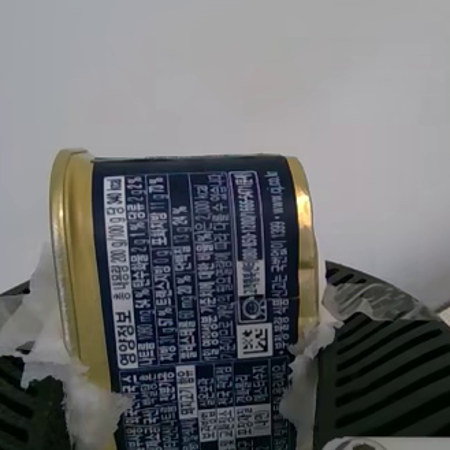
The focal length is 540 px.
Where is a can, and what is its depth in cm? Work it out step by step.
Position in the image: (186, 271)
Edge pixels: (87, 366), (297, 339)
Size in pixels = sqrt((297 - 87)^2 + (366 - 339)^2) = 212 px
True size ≈ 4.0 cm
Distance from the camera = focal length * true size / size in pixels = 540 * 4.0 / 212 = 10.2 cm
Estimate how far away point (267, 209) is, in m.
0.099
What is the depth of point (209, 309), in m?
0.099
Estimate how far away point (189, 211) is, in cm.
9.7
